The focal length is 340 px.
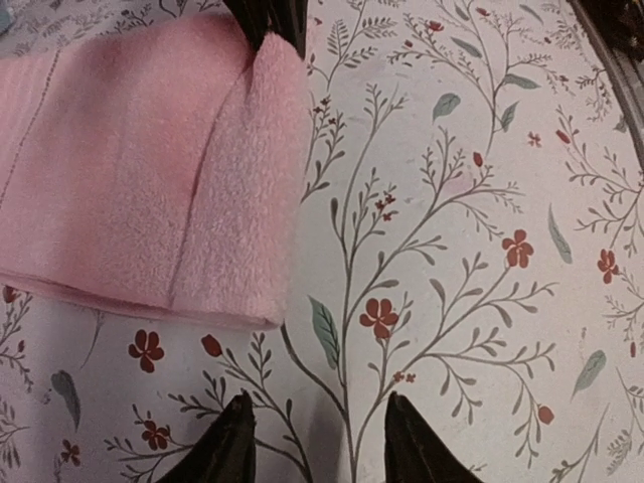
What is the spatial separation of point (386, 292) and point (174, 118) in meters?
0.123

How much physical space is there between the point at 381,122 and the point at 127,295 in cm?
14.0

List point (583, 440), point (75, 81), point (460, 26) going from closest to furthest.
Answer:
point (583, 440) < point (75, 81) < point (460, 26)

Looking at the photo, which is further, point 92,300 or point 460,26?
point 460,26

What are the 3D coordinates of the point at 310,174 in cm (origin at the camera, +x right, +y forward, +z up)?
(-0.4, 15.0, 2.8)

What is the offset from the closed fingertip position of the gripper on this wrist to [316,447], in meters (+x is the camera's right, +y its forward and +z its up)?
(-0.001, 0.020, -0.028)

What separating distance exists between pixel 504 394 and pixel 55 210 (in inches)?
8.99

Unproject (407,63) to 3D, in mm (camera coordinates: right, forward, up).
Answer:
(50, 175, 99)

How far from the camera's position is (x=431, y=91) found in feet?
0.553

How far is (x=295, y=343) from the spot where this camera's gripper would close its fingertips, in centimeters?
3.6

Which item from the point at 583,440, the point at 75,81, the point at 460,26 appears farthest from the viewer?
the point at 460,26

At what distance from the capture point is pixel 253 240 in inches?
4.42

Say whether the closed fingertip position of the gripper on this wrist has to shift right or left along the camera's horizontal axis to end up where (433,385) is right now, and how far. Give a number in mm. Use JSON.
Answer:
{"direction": "right", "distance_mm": 44}

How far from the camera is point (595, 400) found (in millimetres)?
116

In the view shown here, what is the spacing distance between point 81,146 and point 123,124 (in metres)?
0.030

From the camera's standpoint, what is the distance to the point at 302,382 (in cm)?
12.2

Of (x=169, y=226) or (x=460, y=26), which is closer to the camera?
(x=169, y=226)

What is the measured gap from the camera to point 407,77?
0.171m

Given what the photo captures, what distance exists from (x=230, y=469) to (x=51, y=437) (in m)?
0.118

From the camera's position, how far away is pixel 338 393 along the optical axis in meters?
0.121

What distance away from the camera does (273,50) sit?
5.22 inches

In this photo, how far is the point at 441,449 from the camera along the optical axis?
2.47 inches

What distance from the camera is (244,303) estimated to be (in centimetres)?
10.5

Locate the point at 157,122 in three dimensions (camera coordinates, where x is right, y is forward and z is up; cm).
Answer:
(-7.7, 14.5, 5.5)

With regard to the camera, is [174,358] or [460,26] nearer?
[174,358]

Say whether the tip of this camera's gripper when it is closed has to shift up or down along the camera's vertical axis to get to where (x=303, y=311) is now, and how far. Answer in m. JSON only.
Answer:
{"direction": "up", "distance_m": 0.023}

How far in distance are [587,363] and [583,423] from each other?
29mm
